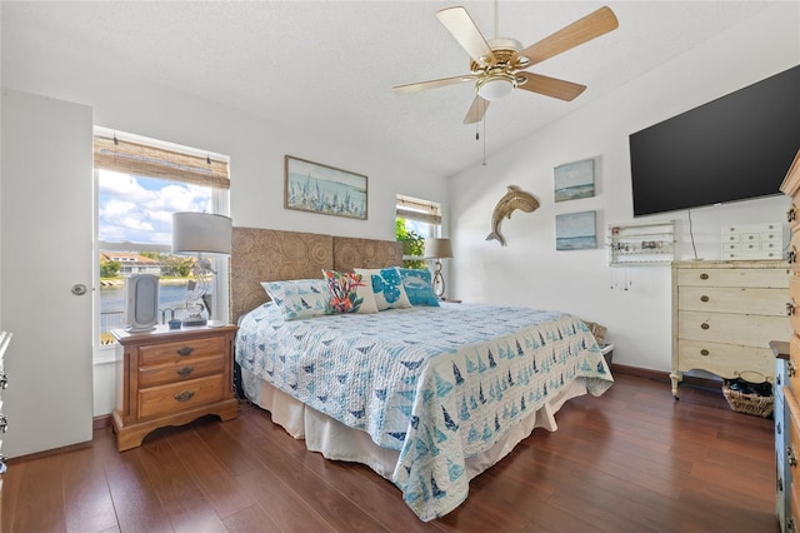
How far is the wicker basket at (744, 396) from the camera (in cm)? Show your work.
Edge pixels: (722, 393), (773, 400)
True size ≈ 36.4 cm
Size in the image = √((773 - 722)² + (400 - 393)²) = 51 px
Focal length ≈ 350 px
Depth = focal length · true size / size in the image = 350 · 36.4 / 51 = 249.8 cm
